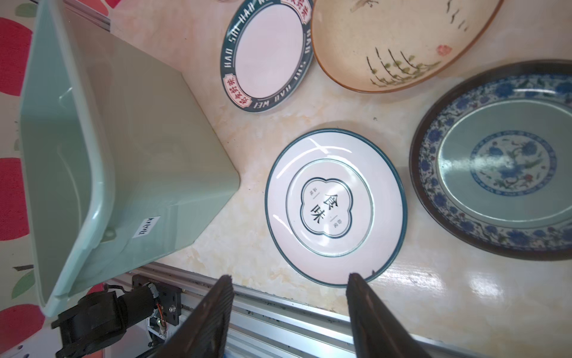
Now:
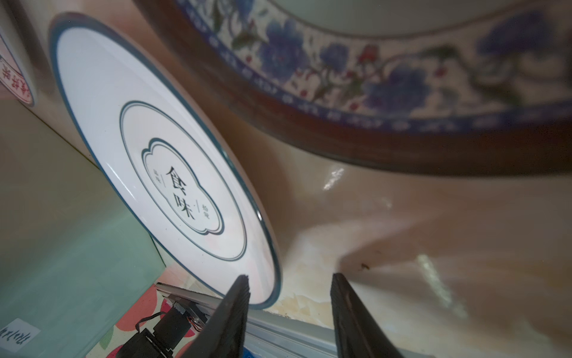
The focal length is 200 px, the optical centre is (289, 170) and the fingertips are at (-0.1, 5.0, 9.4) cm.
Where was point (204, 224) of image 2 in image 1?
[325, 228]
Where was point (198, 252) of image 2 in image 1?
[295, 242]
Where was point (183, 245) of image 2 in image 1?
[284, 232]
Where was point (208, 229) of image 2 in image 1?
[324, 232]
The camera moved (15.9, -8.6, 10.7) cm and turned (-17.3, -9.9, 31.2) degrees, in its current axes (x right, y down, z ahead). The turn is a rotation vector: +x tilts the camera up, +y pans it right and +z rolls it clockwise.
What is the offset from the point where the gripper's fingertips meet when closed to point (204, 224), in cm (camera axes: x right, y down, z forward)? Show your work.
In image 1: (325, 228)
Lens distortion: small
Corrected for the turn = (325, 228) rotated by (17.3, 9.9, -31.2) degrees = (369, 133)
Shift in x = 369 - 204 = 165 px
Pixels from centre = 369 - 289 = 80 px
Depth = (focal length * move right - pixels from centre * move ahead) / shift = (200 * 15.9 - 80 * 10.7) / 165 = (3180 - 856) / 165 = 2324 / 165 = 14.1 cm
Right of the camera ~ -6.0 cm
Down from the camera ~ 3.5 cm
From the fingertips = (right, down, depth) - fingertips = (-6.0, 3.5, 14.1) - (-0.1, 5.0, 9.4) = (-5.9, -1.5, 4.7) cm
Between the fingers? no
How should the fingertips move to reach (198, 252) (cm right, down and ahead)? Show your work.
In image 1: (295, 242)
Lens distortion: small
Corrected for the turn = (295, 242) rotated by (17.3, 9.9, -31.2) degrees = (348, 160)
Shift in x = 348 - 198 = 150 px
Pixels from centre = 348 - 289 = 59 px
Depth = (focal length * move right - pixels from centre * move ahead) / shift = (200 * 15.9 - 59 * 10.7) / 150 = (3180 - 631.3) / 150 = 2548.7 / 150 = 17.0 cm
Right of the camera ~ -7.7 cm
Down from the camera ~ 6.6 cm
From the fingertips = (right, down, depth) - fingertips = (-7.7, 6.6, 17.0) - (-0.1, 5.0, 9.4) = (-7.6, 1.6, 7.6) cm
Between the fingers? no
